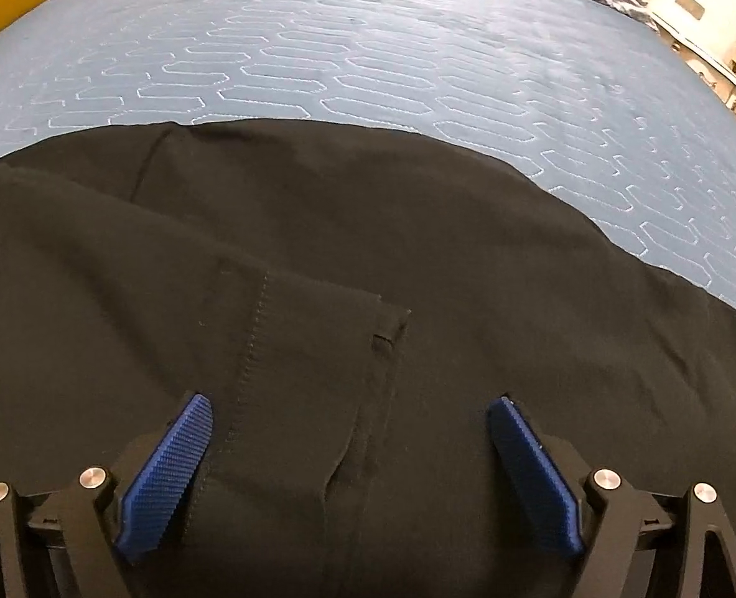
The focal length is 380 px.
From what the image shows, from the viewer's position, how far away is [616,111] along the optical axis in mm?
275

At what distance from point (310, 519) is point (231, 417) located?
0.120ft

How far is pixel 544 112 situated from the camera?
0.784ft

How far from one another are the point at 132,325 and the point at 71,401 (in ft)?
0.116

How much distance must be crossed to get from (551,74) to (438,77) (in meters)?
0.140

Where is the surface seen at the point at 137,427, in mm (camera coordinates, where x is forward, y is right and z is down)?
(97, -69, 38)

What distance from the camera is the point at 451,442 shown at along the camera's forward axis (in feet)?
0.350

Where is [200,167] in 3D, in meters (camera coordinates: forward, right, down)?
(0.156, -0.075, -0.060)

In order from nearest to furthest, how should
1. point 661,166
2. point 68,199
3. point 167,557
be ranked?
point 167,557, point 68,199, point 661,166

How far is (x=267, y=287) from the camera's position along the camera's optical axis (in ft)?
0.412

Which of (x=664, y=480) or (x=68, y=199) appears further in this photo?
(x=68, y=199)

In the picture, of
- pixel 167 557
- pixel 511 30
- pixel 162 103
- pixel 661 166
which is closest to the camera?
pixel 167 557

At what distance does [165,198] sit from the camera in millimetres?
148

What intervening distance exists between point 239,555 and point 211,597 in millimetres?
16

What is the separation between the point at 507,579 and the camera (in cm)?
8.8

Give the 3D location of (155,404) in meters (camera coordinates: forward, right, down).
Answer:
(0.102, -0.064, 0.032)

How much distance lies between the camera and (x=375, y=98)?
0.215 meters

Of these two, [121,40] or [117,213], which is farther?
[121,40]

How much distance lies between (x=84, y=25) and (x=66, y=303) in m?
0.474

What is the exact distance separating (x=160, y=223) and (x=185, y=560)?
122mm

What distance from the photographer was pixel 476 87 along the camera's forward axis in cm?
24.2

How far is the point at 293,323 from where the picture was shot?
120 mm

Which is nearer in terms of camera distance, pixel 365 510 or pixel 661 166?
pixel 365 510
